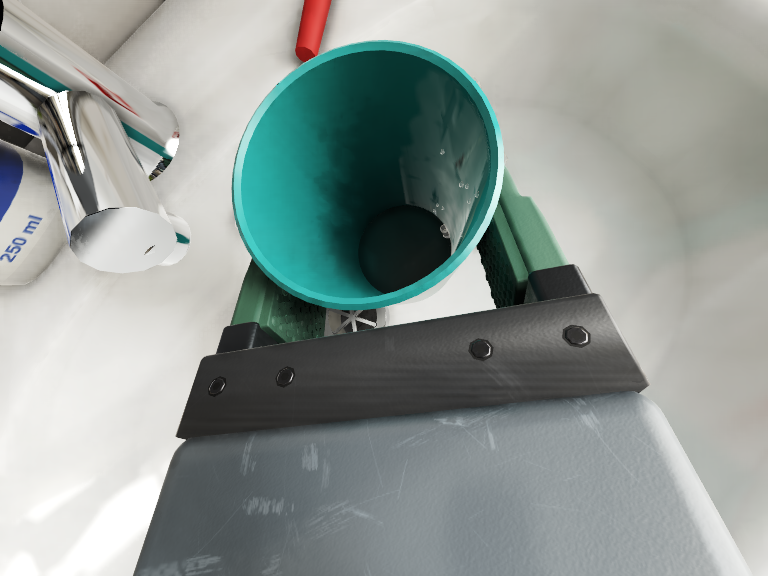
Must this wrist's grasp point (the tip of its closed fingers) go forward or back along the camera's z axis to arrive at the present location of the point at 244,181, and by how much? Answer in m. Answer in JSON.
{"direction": "back", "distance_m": 0.040}

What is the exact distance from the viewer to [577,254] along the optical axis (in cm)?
21.5

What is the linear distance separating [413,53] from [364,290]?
90mm

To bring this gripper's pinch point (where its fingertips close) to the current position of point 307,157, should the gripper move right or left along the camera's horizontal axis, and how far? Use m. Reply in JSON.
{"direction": "left", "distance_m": 0.030}

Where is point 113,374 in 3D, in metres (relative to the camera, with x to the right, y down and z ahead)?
(-0.191, 0.061, 0.216)

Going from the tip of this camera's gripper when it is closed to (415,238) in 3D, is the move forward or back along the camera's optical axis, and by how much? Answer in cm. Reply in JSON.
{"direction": "forward", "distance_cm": 4.6}

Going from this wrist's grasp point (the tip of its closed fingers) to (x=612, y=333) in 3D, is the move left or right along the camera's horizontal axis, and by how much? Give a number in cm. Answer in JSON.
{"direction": "right", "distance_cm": 4.0}

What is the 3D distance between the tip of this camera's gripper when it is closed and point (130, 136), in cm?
14.6

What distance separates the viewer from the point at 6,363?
0.185m

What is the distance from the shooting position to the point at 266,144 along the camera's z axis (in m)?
0.094

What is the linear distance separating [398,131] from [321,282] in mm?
64

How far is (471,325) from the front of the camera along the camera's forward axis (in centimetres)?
6.5

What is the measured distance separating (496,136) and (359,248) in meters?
0.116

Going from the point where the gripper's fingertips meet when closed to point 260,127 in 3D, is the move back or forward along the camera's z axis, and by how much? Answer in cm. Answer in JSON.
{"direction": "back", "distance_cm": 3.9}

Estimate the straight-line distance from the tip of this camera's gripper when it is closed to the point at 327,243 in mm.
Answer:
31

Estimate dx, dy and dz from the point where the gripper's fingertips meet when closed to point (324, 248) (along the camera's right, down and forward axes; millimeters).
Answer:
(-29, 9, 7)

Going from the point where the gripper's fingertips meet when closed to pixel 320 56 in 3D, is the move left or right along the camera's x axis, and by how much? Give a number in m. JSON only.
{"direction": "left", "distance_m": 0.020}

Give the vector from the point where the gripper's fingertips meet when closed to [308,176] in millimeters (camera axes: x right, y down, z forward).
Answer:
(-31, -16, -11)

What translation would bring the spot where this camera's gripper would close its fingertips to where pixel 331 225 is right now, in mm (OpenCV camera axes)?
(-27, -3, 16)

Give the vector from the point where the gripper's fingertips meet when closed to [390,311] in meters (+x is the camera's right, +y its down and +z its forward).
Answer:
(0.003, 0.046, 0.125)
